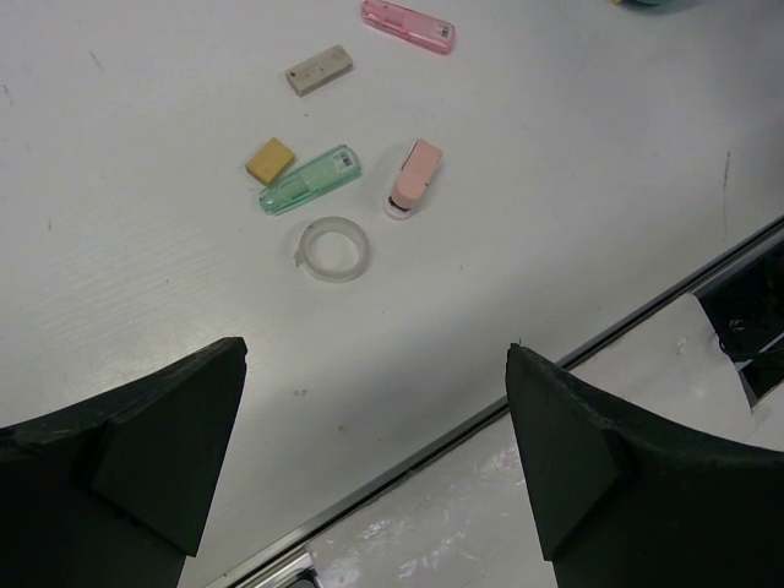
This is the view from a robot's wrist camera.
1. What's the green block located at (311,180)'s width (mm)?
26
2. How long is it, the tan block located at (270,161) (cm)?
3.6
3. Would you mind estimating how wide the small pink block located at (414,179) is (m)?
0.024
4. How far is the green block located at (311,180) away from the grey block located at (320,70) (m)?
0.096
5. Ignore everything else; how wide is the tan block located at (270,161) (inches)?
1.0
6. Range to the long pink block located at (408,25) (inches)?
16.3
